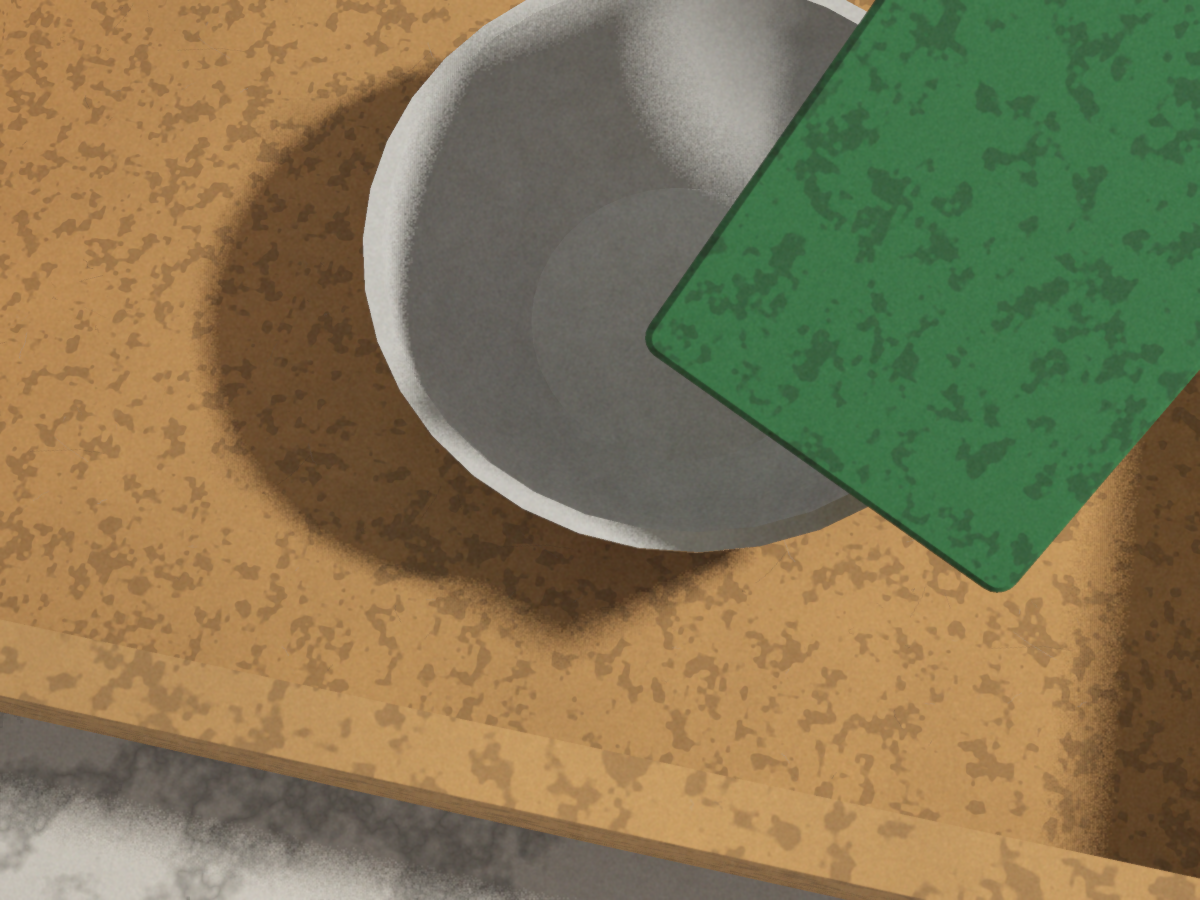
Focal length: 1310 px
Input: The spot at pixel (10, 270): less than 30 cm from camera? True or false?
Output: true
Input: The spot at pixel (337, 304): less than 12 cm from camera? True or false?
Output: false
Input: The spot at pixel (71, 411): less than 40 cm from camera? True or false?
Output: true
Input: The spot at pixel (604, 553): less than 40 cm from camera? True or false?
Output: true
